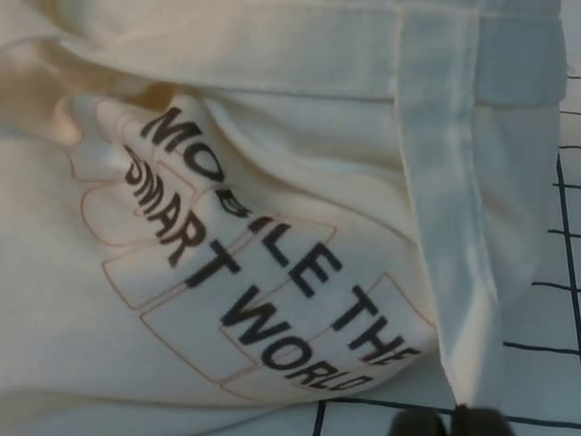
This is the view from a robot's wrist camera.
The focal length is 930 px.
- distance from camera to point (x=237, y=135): 259 mm.
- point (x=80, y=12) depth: 281 mm.
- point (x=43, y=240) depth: 261 mm.
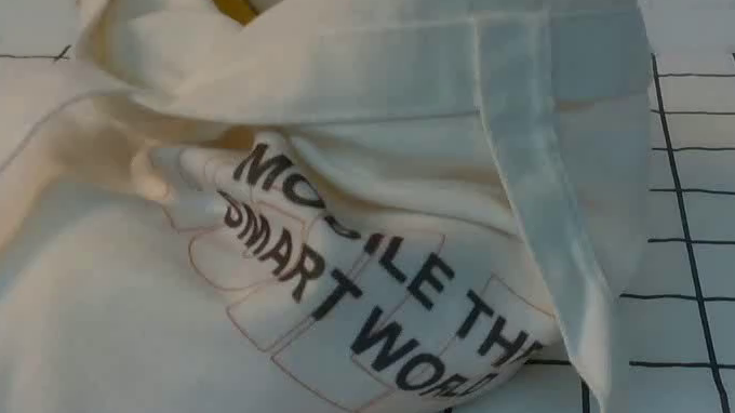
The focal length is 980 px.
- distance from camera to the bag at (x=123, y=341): 268 mm.
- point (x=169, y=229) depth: 281 mm.
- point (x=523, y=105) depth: 269 mm.
